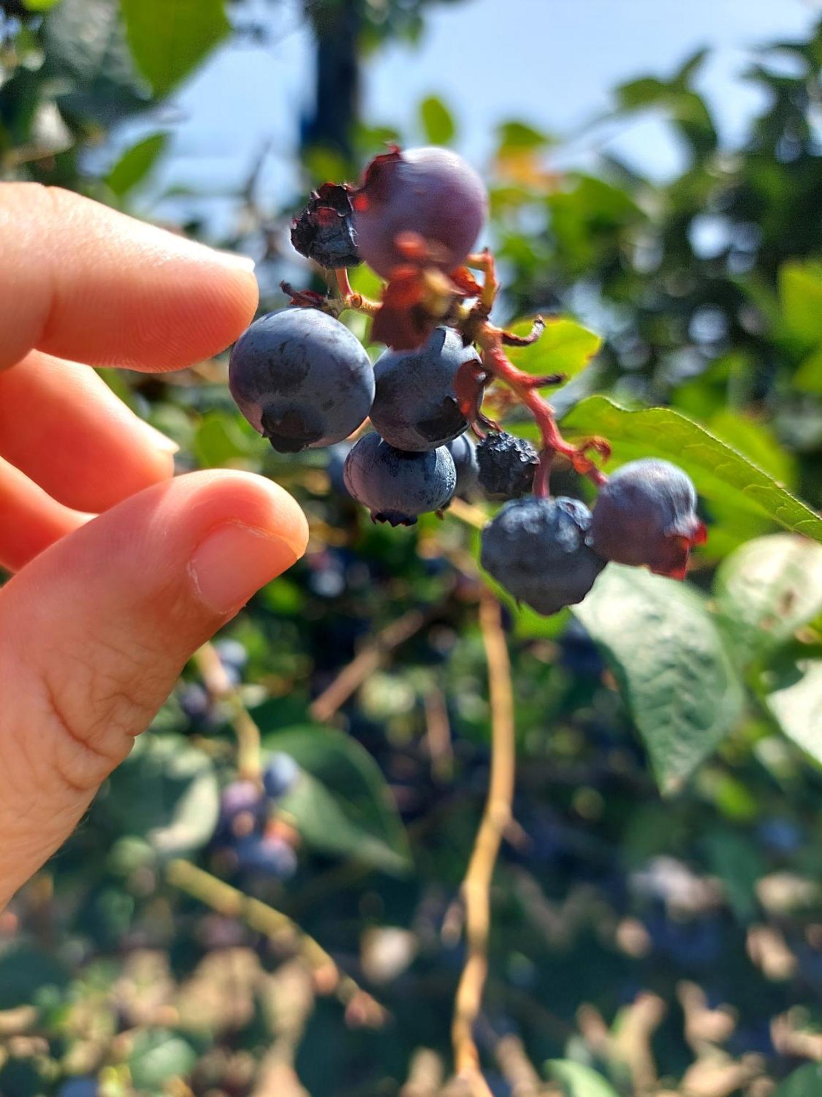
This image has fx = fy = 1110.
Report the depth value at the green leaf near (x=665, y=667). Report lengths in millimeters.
146 millimetres
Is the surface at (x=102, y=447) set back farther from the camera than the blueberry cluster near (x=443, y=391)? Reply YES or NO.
YES
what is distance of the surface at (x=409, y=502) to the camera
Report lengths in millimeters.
123 millimetres
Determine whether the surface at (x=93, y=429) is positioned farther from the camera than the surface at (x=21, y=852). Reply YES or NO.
YES
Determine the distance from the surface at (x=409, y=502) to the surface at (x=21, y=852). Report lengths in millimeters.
81 millimetres
